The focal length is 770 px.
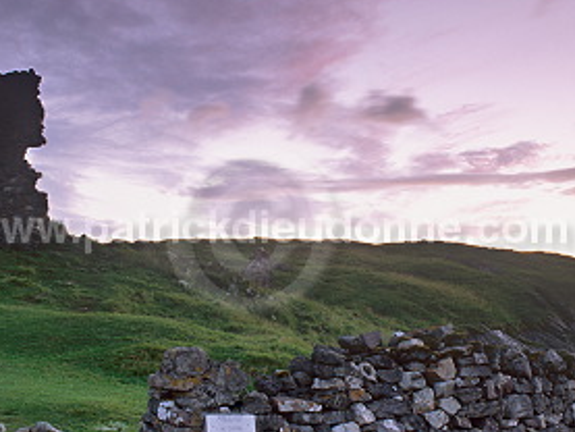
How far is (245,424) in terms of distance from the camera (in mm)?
10857

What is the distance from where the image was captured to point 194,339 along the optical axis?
25.2 metres

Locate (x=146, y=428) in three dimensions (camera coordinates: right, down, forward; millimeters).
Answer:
(-2034, 3071, 10989)

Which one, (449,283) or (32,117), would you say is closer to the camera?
(32,117)

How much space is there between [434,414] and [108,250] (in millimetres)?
36220

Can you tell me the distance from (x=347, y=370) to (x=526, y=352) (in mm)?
3887

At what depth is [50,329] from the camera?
2556 centimetres

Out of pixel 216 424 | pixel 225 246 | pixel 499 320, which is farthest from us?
pixel 225 246

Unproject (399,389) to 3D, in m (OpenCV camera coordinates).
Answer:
(1.74, 2.71, 11.97)

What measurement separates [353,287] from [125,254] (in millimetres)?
23755

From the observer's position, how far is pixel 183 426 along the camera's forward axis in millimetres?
10729

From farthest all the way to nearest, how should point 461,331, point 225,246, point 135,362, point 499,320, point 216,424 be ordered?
1. point 225,246
2. point 499,320
3. point 135,362
4. point 461,331
5. point 216,424

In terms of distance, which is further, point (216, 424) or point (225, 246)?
point (225, 246)

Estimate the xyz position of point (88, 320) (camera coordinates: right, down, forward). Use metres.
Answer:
(-7.01, 3.70, 26.88)

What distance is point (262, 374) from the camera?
11.7 meters

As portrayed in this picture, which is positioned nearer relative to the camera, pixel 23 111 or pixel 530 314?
pixel 23 111

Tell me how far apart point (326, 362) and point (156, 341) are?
1391cm

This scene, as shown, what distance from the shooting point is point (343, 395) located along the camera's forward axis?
37.7ft

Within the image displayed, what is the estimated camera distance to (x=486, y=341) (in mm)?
13215

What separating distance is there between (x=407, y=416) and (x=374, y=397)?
60 cm

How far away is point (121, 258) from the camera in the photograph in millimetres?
43927

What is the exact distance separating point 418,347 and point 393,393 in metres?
0.90

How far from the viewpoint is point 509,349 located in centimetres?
1303
